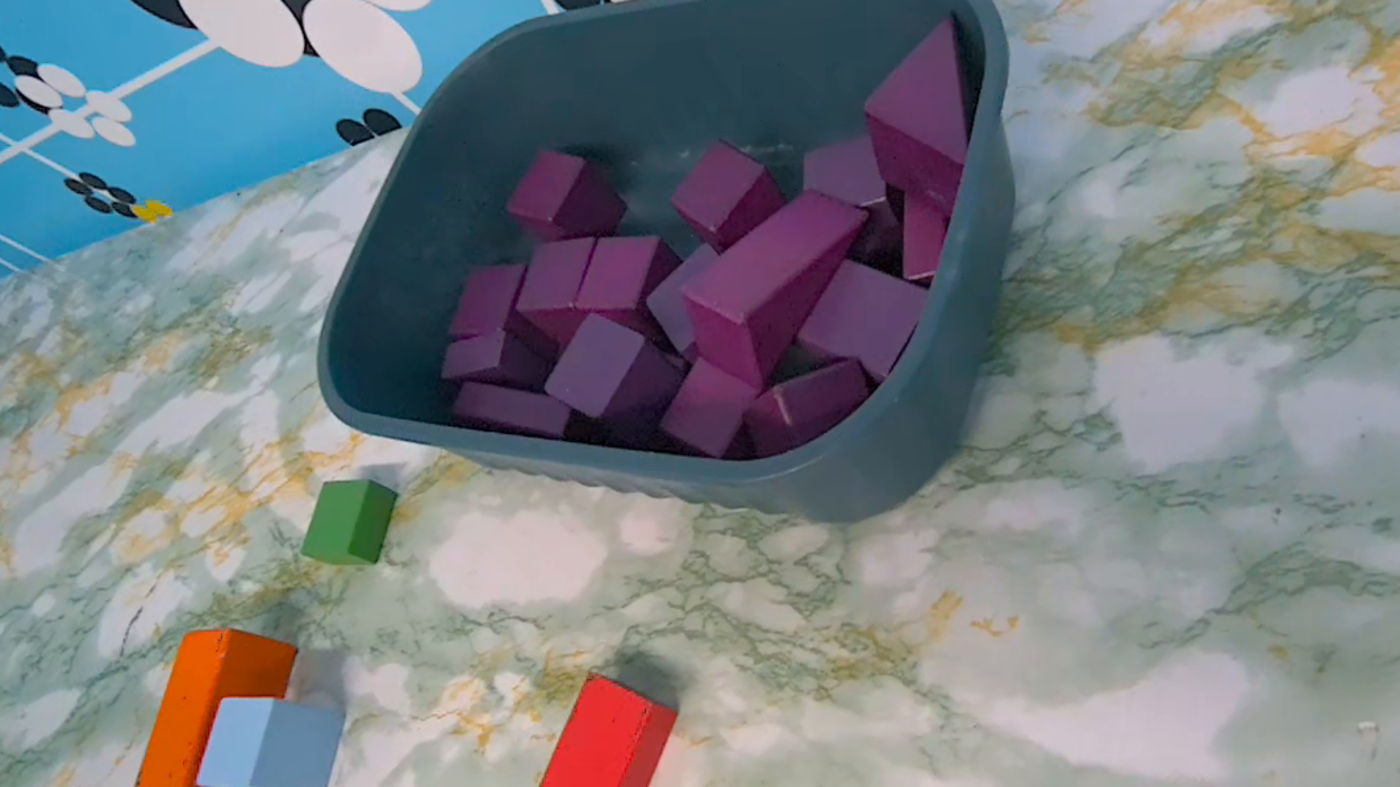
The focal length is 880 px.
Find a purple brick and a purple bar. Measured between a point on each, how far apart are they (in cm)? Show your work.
Purple brick: pixel (751, 299), depth ≈ 26.2 cm
Purple bar: pixel (804, 403), depth ≈ 25.6 cm
Offset in the image plane ≈ 3.3 cm
Depth offset = 26.2 - 25.6 = 0.6 cm
Distance = √(offset in the image plane² + depth offset²) = √(3.3² + 0.6²) = 3.4 cm
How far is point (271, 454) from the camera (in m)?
0.411
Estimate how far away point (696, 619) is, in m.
0.292
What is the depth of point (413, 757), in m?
0.316
